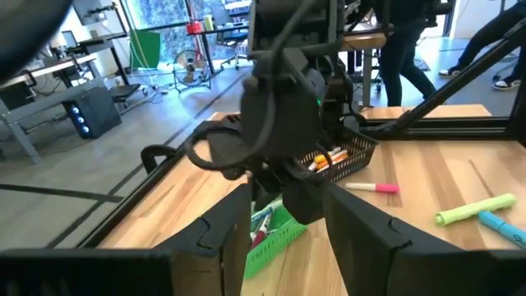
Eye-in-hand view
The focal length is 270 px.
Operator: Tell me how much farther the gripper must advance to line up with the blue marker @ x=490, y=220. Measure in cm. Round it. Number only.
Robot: 21
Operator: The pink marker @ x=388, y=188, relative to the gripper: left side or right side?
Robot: right
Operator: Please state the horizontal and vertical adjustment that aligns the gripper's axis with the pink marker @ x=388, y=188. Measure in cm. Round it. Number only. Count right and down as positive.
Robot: [+20, +16]
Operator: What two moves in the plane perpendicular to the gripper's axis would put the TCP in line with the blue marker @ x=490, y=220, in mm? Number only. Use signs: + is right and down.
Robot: [+296, +156]
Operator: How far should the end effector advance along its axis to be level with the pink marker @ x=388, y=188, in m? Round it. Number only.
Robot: 0.31
